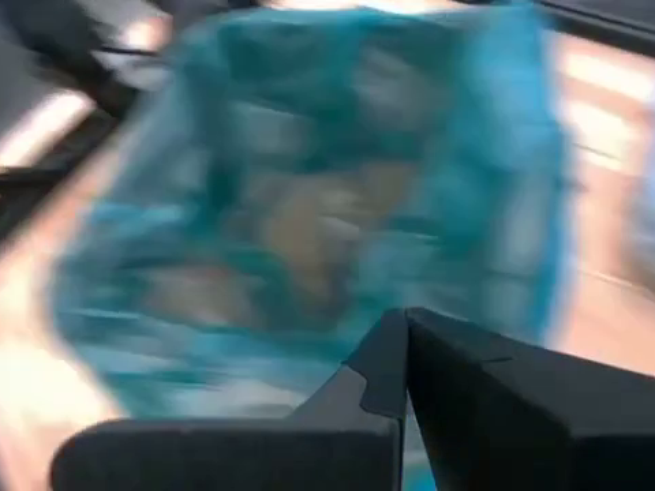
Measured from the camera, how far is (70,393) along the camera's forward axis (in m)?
0.483

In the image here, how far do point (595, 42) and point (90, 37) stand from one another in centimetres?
57.5

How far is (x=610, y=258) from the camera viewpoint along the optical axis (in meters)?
0.356

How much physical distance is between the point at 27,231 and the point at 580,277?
2.229 feet

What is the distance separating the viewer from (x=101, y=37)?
0.552 meters

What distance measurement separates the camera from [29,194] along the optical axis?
63.6cm

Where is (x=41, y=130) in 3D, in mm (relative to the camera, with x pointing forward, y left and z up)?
(723, 446, 180)

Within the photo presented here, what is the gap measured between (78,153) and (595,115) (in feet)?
2.115

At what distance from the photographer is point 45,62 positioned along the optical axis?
1.730ft

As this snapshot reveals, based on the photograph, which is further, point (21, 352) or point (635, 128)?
point (21, 352)

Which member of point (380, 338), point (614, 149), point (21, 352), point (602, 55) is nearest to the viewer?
point (380, 338)

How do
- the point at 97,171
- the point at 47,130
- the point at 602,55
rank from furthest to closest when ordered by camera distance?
the point at 47,130
the point at 97,171
the point at 602,55

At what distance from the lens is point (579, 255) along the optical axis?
0.366 metres

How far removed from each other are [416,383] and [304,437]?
5.9cm

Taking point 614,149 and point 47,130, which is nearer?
point 614,149

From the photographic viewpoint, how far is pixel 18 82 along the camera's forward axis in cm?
235.9

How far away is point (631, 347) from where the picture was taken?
322mm

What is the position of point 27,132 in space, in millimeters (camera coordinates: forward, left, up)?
(732, 472, 178)

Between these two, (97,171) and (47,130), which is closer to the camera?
(97,171)

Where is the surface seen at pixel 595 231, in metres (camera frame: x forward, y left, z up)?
(0.370, -0.235, 0.013)

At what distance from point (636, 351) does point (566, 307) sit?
58mm

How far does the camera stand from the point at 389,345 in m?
0.079
